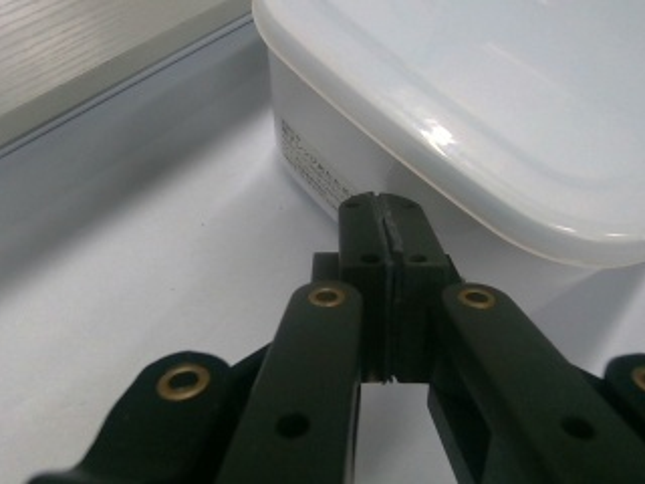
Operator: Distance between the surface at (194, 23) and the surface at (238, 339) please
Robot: ~119 millimeters
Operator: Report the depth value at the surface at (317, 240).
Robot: ~143 millimeters
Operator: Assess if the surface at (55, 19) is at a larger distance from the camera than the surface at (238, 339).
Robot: yes
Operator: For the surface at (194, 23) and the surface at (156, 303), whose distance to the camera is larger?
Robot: the surface at (194, 23)
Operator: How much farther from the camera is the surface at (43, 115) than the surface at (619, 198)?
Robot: ~70 millimeters
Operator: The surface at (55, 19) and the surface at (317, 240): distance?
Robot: ~123 millimeters
